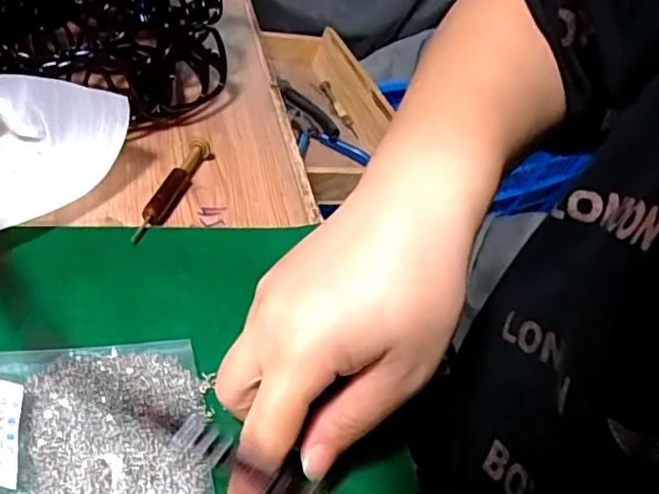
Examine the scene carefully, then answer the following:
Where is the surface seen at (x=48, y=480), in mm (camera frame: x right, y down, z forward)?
(-116, 98, 225)

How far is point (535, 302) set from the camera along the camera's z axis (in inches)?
11.83

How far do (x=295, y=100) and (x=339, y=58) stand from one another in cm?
9.9

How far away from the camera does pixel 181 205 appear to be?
14.21 inches

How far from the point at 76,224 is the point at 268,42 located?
0.445m

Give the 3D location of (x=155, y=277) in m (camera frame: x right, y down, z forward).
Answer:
(-0.097, 0.017, 0.317)

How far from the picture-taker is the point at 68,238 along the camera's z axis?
32.3 centimetres

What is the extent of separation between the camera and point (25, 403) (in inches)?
9.64

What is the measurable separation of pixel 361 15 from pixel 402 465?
112.6cm

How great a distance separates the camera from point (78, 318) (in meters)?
0.286

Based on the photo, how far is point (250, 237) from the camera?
1.157 ft

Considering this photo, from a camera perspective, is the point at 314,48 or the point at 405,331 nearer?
the point at 405,331

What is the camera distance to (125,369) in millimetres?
267

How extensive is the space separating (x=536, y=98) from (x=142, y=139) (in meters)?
0.242

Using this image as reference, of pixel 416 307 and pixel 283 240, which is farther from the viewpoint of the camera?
pixel 283 240

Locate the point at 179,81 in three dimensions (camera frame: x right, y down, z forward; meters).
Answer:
(-0.120, -0.132, 0.457)

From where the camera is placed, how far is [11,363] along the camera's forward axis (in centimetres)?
25.1

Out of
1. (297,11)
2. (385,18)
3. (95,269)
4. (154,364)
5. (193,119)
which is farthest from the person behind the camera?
(385,18)

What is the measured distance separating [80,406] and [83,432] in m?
0.013

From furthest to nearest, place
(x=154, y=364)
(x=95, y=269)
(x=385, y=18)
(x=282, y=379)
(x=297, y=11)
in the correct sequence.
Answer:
(x=385, y=18) > (x=297, y=11) > (x=95, y=269) > (x=154, y=364) > (x=282, y=379)

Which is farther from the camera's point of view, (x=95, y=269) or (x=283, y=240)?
(x=283, y=240)

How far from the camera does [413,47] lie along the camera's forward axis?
2.801 feet

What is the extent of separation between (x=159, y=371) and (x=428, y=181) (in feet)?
0.485
